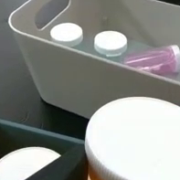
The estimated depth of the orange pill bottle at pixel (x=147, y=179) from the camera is eight centimetres.
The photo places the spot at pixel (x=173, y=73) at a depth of twenty-nine centimetres.
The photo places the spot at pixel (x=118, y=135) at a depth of ten centimetres.
